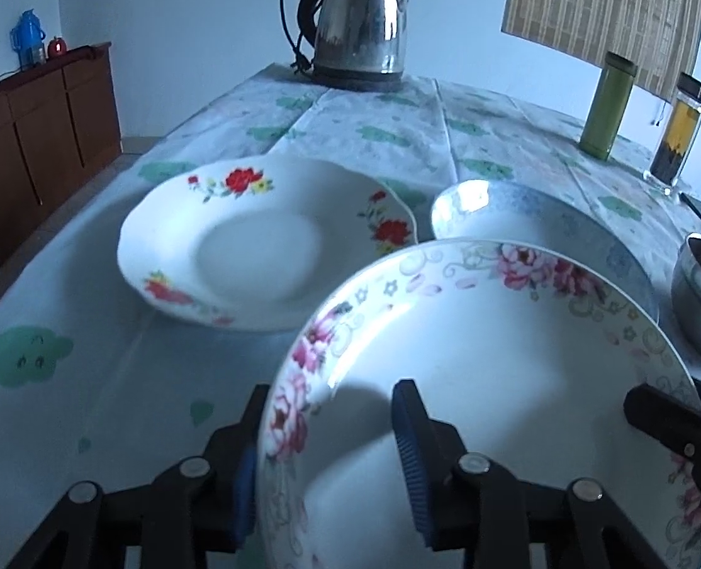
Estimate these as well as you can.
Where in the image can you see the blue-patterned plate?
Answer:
(535, 224)
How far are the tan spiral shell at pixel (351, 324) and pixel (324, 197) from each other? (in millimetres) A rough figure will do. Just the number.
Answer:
No tan spiral shell in view
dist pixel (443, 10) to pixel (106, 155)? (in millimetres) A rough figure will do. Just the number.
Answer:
2056
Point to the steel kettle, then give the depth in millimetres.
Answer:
(359, 23), 517 mm
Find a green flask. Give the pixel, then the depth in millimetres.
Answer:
(608, 105), 471 mm
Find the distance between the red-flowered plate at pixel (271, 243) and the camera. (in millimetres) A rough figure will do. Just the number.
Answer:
243
